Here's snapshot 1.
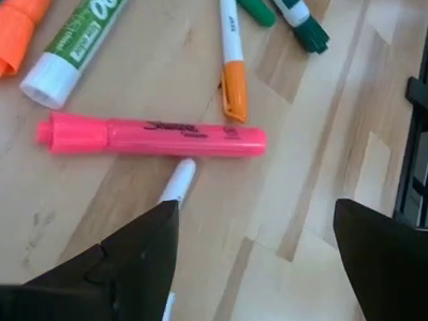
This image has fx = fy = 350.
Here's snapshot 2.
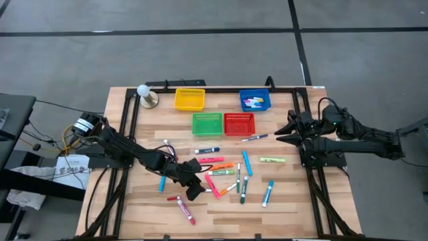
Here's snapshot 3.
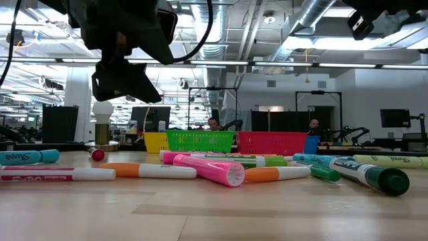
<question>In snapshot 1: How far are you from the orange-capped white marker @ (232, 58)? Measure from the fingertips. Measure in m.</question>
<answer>0.131</answer>
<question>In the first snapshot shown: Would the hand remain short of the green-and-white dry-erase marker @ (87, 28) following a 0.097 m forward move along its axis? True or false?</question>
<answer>False</answer>
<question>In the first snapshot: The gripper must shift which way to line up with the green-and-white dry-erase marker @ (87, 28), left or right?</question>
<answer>left</answer>
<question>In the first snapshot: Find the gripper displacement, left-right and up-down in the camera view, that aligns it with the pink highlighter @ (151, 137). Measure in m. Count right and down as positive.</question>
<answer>(-0.048, -0.006)</answer>
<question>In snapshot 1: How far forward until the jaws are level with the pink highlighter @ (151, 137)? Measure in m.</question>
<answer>0.067</answer>
